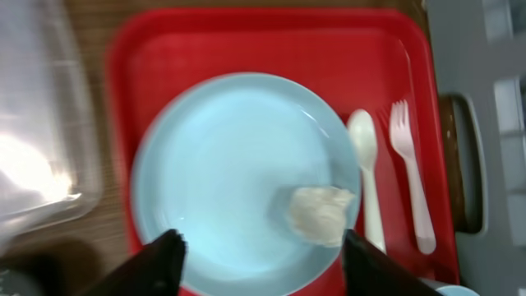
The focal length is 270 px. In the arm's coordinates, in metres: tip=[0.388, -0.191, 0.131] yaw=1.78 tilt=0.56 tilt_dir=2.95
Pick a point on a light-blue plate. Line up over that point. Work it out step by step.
Light-blue plate: at (247, 141)
Going straight down, the gripper lands at: (223, 197)
Offset right in the image ≈ 0.019 m
Offset up in the image ≈ 0.048 m
Image right, in the arm's axes = (cos(yaw), sin(yaw)) = (cos(1.78), sin(1.78)) = (-0.208, 0.978)
Image up, in the arm's axes = (-sin(yaw), cos(yaw)) = (-0.978, -0.208)
Move = offset right · image right + offset up · image up = 0.019 · (-0.208, 0.978) + 0.048 · (-0.978, -0.208) = (-0.051, 0.009) m
New position = tip + move = (0.388, -0.191) + (-0.051, 0.009) = (0.337, -0.182) m
Length of the move = √((-0.051)² + 0.009²) = 0.052 m
Lined up already (within 0.02 m)? 0.052 ≥ 0.02, so no
